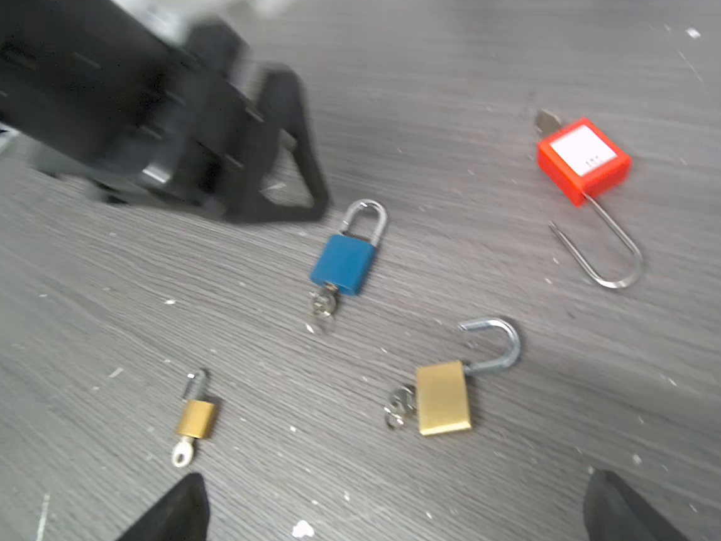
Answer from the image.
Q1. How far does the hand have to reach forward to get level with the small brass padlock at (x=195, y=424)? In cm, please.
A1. 12.9

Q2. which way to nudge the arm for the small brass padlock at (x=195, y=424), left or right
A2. left

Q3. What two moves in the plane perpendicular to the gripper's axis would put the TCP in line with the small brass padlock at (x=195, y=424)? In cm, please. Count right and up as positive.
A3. -12.5, -11.9

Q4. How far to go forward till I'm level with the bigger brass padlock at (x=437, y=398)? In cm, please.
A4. 11.1

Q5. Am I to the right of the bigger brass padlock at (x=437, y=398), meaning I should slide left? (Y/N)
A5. N

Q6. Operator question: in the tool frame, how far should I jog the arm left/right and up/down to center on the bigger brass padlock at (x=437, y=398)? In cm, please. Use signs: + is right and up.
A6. 2.2, -8.3

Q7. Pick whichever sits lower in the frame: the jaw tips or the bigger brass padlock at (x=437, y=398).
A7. the jaw tips

